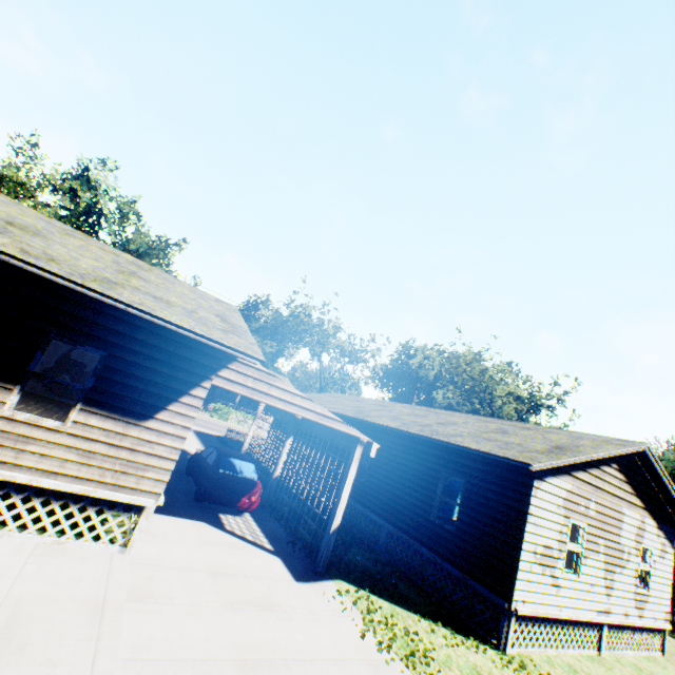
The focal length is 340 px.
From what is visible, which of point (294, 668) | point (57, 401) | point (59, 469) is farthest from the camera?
point (57, 401)

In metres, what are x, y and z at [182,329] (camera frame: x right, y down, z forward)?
(-2.93, -0.15, 6.39)

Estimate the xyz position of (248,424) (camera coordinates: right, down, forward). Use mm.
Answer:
(-11478, 11207, 43469)

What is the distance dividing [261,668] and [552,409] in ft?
218

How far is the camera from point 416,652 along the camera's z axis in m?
7.01

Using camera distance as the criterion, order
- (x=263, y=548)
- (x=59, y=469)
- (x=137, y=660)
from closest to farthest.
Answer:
(x=137, y=660) < (x=59, y=469) < (x=263, y=548)

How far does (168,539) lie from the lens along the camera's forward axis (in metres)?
7.98

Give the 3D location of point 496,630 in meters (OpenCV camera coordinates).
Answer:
(4.48, 8.26, 9.52)

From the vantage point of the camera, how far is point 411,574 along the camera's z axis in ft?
37.7

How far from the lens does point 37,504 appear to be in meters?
6.23

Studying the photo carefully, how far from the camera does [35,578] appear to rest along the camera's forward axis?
5.28 metres

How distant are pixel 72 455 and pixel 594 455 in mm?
12982

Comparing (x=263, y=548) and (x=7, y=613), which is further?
(x=263, y=548)

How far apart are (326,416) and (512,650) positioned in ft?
24.4

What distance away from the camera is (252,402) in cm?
6150

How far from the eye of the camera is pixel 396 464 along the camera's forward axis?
45.1 ft

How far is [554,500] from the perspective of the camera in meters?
9.69

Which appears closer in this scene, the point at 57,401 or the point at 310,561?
the point at 310,561

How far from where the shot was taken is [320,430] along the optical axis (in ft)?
41.5

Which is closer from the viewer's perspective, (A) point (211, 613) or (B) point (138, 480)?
(A) point (211, 613)

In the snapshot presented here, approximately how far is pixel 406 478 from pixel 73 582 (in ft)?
33.9

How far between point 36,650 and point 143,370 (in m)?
4.34

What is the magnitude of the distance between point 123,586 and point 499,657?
846 centimetres
